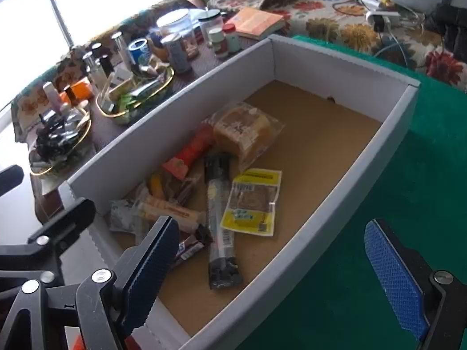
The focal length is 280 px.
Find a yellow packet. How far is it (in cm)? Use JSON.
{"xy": [249, 212], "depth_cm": 36.9}
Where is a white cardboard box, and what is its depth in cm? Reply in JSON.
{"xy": [370, 89], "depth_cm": 43.6}
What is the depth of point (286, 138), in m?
0.465
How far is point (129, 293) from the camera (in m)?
0.069
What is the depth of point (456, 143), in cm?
40.5
